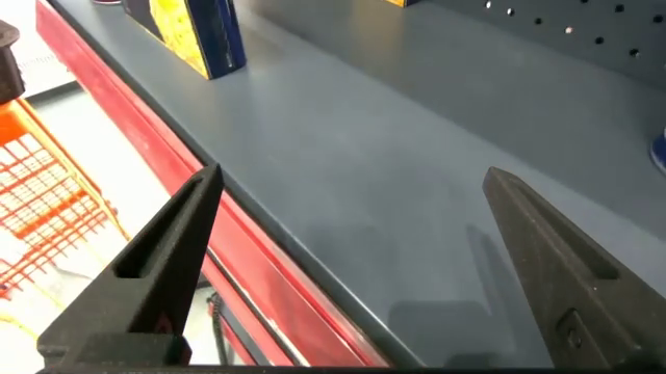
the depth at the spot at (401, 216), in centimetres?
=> 18.2 centimetres
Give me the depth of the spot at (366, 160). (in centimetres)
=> 20.6 centimetres
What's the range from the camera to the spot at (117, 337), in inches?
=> 2.4 inches
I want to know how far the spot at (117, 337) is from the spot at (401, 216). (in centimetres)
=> 14.4 centimetres
